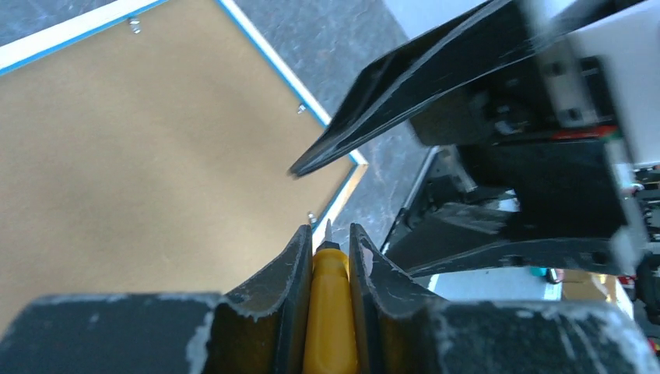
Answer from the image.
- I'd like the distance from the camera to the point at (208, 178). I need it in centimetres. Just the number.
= 36.1
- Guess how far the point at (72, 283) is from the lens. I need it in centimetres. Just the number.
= 27.0
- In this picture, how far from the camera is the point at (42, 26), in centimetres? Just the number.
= 30.6
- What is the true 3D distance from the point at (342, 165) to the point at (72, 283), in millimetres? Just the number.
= 336
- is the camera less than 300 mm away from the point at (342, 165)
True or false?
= False
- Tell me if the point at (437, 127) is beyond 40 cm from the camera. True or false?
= False
